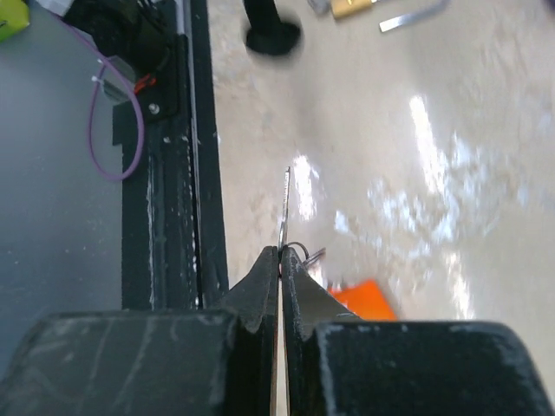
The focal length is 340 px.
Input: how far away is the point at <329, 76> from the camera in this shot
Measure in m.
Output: 0.401 meters.
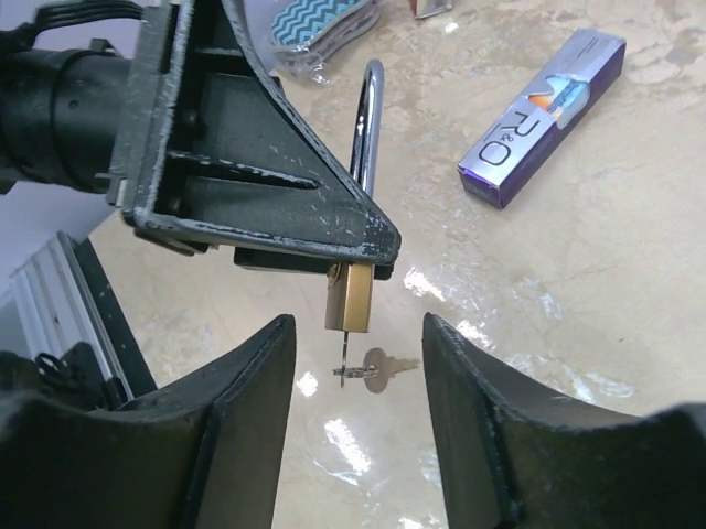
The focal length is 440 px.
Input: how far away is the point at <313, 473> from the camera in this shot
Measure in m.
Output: 0.374 meters.
